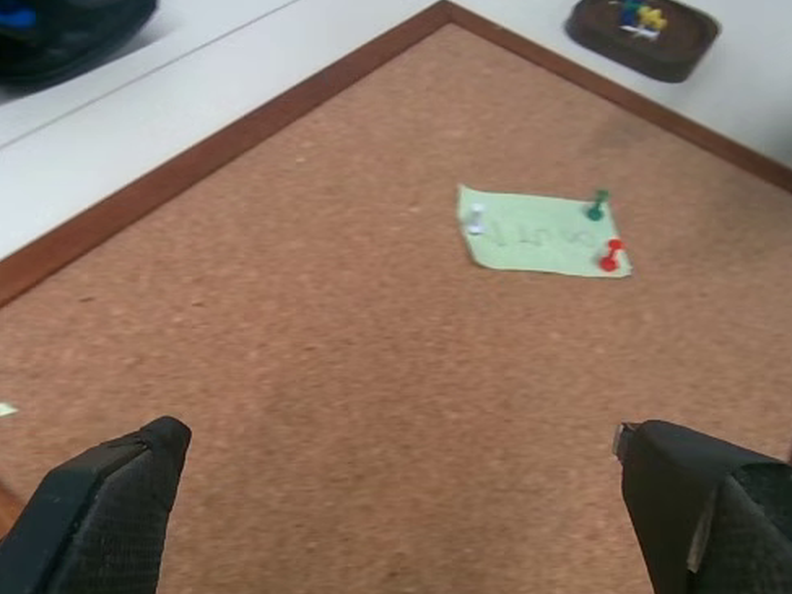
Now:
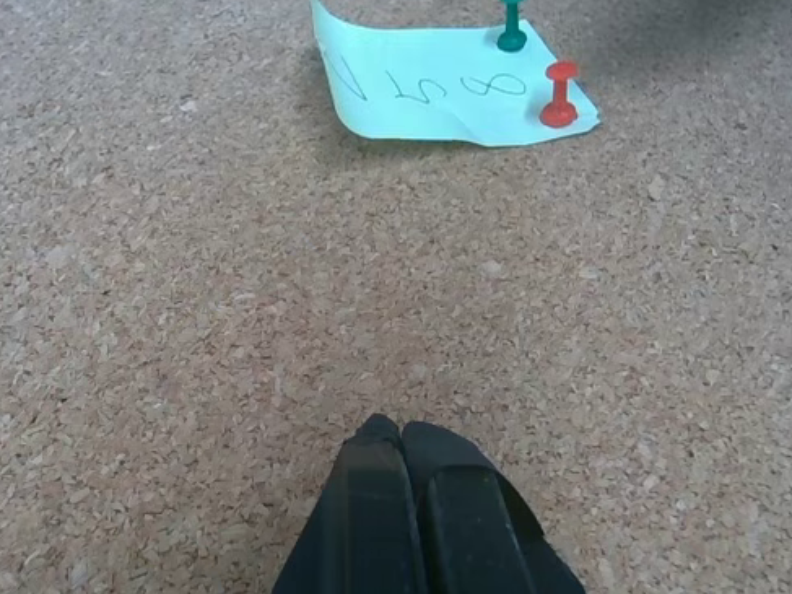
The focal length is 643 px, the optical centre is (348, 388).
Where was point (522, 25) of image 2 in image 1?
[603, 206]
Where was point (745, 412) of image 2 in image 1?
hidden
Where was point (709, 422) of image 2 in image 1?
hidden
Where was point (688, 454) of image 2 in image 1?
hidden
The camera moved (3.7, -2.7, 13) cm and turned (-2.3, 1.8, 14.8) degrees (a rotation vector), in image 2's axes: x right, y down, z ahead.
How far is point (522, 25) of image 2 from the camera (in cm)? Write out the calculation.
In image 1: (603, 206)
Lens distortion: small
With the camera's turn undone = (603, 206) rotated by (2.3, -1.8, -14.8) degrees = (525, 123)
Parallax in y = 123 − 25 = 98 px
Pixels from centre = 123 − 388 = -265 px
Depth = (focal length × move down − pixels from centre × move ahead) / parallax = (643 × (-2.7) − (-265) × 13) / 98 = (-1736.1 − (-3445)) / 98 = 1708.9 / 98 = 17.4 cm
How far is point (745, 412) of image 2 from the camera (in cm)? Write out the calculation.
In image 1: hidden, so can't triangulate
Depth ≈ 11.1 cm
